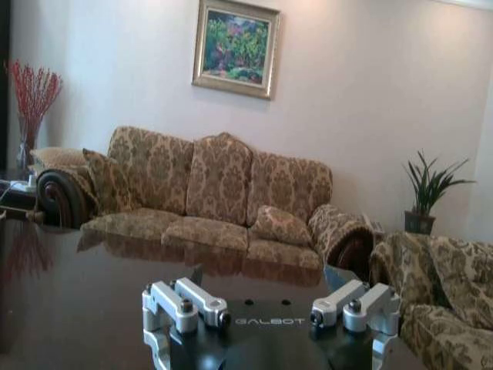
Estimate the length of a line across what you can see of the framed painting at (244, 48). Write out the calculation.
True size ~ 79.8 cm
Edge pixels: (196, 43), (275, 52)
Size in the image = sqrt((275 - 196)**2 + (52 - 43)**2) = 80 px
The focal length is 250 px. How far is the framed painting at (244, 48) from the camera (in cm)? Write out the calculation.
Distance from the camera = focal length * true size / size in the image = 250 * 79.8 / 80 = 249.4 cm
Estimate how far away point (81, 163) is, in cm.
210.8
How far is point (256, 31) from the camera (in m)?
2.498
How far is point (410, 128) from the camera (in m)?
2.582
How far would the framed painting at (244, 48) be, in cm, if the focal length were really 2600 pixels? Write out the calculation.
Distance from the camera = focal length * true size / size in the image = 2600 * 79.8 / 80 = 2593.5 cm
